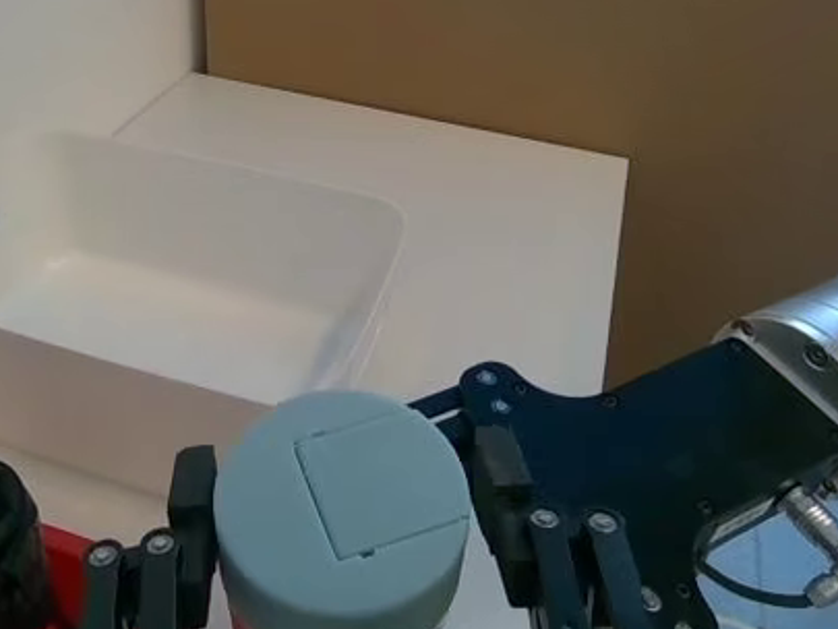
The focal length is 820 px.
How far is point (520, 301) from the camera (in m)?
0.63
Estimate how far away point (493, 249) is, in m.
0.69
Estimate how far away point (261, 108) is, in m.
0.88
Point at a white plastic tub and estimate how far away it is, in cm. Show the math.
Pixel: (100, 305)
Endpoints: (75, 467), (148, 152)
Span in the image = sqrt((148 - 75)**2 + (467 - 152)**2) = 323 px
True span ~ 22.0 cm
Distance from the camera = focal length * true span / span in the image = 820 * 22.0 / 323 = 55.9 cm
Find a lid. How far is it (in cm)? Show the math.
Pixel: (340, 493)
Endpoints: (218, 528), (467, 503)
Span in the image = sqrt((467 - 218)**2 + (528 - 503)**2) = 250 px
True span ~ 5.0 cm
Distance from the camera = focal length * true span / span in the image = 820 * 5.0 / 250 = 16.4 cm
